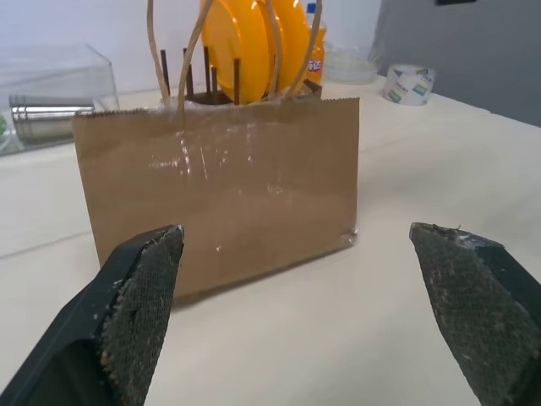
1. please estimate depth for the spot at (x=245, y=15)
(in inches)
About 16.3in.
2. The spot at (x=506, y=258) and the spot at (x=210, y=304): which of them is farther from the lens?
I think the spot at (x=210, y=304).
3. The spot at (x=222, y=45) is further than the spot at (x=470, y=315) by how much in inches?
Approximately 15.5in.
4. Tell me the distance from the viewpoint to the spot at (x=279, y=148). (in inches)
About 9.9in.
